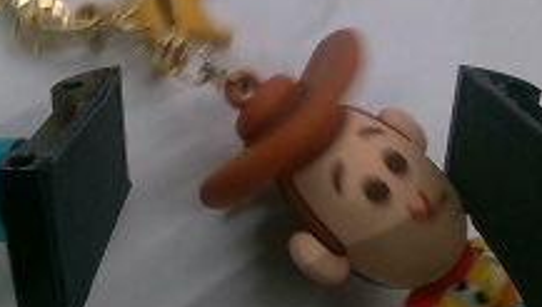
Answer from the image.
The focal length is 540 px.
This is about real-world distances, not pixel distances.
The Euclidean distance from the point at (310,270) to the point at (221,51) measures 0.055 m.
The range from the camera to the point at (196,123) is 0.115 m.
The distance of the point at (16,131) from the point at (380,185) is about 0.069 m.
